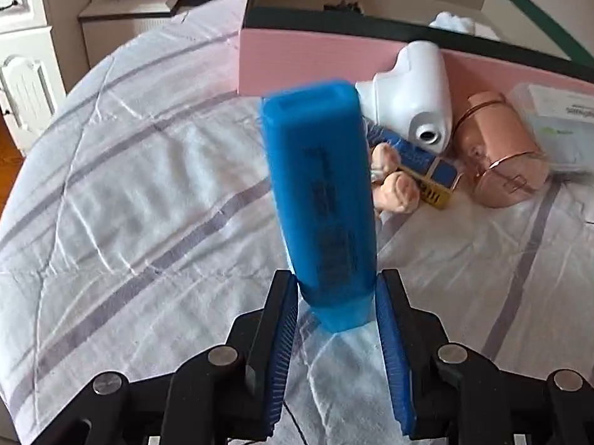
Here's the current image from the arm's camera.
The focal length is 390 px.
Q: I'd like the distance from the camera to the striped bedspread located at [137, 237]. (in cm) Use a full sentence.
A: The range from the camera to the striped bedspread located at [137, 237] is 14.9 cm.
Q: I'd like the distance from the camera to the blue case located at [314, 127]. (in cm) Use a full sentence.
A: The range from the camera to the blue case located at [314, 127] is 8.3 cm.
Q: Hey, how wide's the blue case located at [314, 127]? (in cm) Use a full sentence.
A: The estimated width of the blue case located at [314, 127] is 2.4 cm.
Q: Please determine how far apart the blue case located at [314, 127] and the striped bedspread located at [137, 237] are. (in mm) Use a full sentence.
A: The Euclidean distance from the blue case located at [314, 127] to the striped bedspread located at [137, 237] measures 109 mm.
